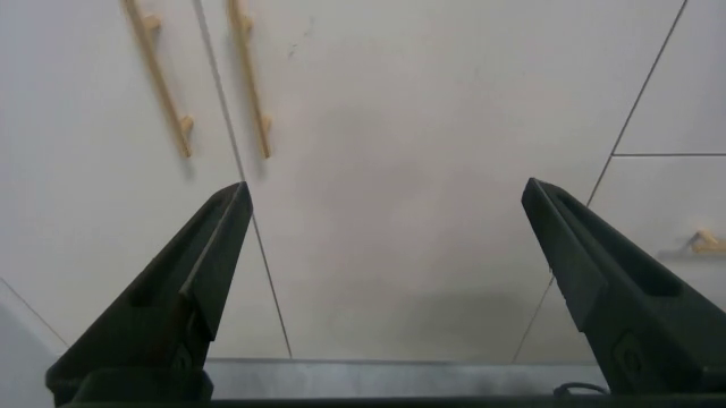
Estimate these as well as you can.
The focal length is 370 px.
* **the spot at pixel (177, 184) distance from viewpoint:** 39.9 centimeters.
* **the spot at pixel (253, 58) distance to camera:** 30.9 centimeters.
* **the spot at pixel (92, 28) depth from viewpoint:** 29.3 centimeters.
